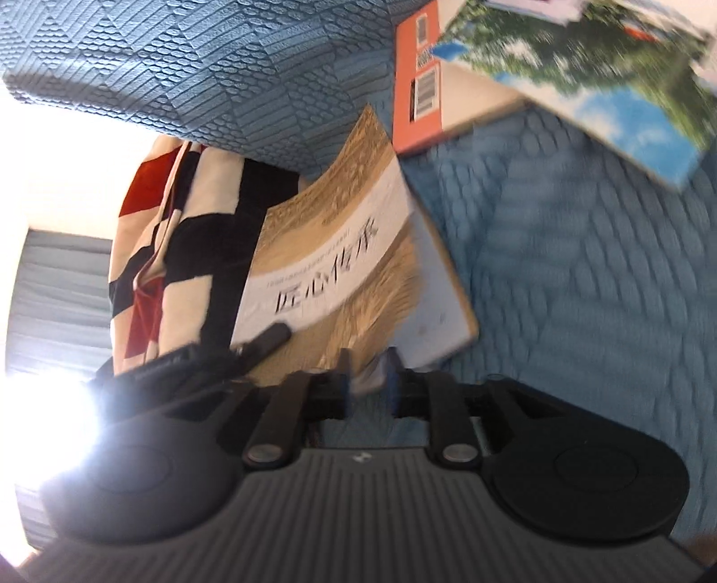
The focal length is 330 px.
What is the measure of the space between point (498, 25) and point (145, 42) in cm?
31.3

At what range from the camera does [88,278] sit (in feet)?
6.823

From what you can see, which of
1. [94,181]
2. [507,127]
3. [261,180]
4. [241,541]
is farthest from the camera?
[94,181]

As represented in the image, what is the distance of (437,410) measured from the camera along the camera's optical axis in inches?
2.86

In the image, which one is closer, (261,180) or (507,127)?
(507,127)

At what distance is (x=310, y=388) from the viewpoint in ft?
0.286

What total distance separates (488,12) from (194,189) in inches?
14.89

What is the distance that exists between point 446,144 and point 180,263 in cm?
30.8

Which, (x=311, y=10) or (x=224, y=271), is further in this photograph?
(x=224, y=271)

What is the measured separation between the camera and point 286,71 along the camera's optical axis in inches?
10.83

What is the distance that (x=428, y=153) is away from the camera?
21.5 centimetres

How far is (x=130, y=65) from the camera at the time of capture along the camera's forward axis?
0.226 meters

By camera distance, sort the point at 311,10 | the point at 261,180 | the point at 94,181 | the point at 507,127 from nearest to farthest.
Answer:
the point at 507,127 → the point at 311,10 → the point at 261,180 → the point at 94,181

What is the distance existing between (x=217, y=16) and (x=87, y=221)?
276.7 cm

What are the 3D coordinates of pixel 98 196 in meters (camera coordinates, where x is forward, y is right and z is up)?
(1.747, -1.893, 0.602)

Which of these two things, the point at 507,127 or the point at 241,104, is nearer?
the point at 507,127

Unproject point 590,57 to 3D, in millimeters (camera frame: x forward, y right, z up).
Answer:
(96, 100, 99)

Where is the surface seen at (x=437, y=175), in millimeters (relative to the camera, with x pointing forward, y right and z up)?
(204, 47, 69)

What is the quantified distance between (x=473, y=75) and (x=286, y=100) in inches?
8.48

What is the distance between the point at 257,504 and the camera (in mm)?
43

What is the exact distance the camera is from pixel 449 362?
0.172 meters

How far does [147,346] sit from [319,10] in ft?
1.438

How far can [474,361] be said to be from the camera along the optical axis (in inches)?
6.20
